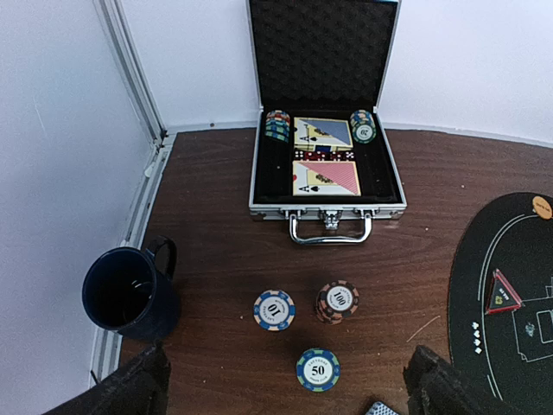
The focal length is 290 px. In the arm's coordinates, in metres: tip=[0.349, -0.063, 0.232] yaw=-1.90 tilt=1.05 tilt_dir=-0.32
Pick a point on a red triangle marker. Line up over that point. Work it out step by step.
Red triangle marker: at (504, 297)
Where the gripper would land: (291, 389)
Error right in the image ≈ 0.288 m
Error up in the image ≈ 0.079 m
Image right, in the arm's axes = (cos(yaw), sin(yaw)) = (cos(-1.90), sin(-1.90)) = (-0.323, -0.946)
Image up, in the arm's axes = (-sin(yaw), cos(yaw)) = (0.946, -0.323)
Move = error right * image right + error up * image up = 0.288 * (-0.323, -0.946) + 0.079 * (0.946, -0.323) = (-0.018, -0.298) m
Target = tip + move = (0.349, -0.063) + (-0.018, -0.298) = (0.331, -0.361) m
Distance to move = sqrt((-0.018)^2 + (-0.298)^2) = 0.299 m
Lined up to begin with (within 0.02 m)? 0.299 >= 0.02, so no
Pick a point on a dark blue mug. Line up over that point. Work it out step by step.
Dark blue mug: at (131, 300)
Where the gripper would land: (291, 389)
Error right in the image ≈ -0.195 m
Error up in the image ≈ 0.089 m
Image right, in the arm's axes = (cos(yaw), sin(yaw)) = (cos(-1.90), sin(-1.90)) = (-0.323, -0.946)
Image up, in the arm's axes = (-sin(yaw), cos(yaw)) = (0.946, -0.323)
Move = error right * image right + error up * image up = -0.195 * (-0.323, -0.946) + 0.089 * (0.946, -0.323) = (0.147, 0.156) m
Target = tip + move = (0.349, -0.063) + (0.147, 0.156) = (0.496, 0.093) m
Distance to move = sqrt(0.147^2 + 0.156^2) = 0.214 m
Lined up to begin with (within 0.02 m)? 0.214 >= 0.02, so no
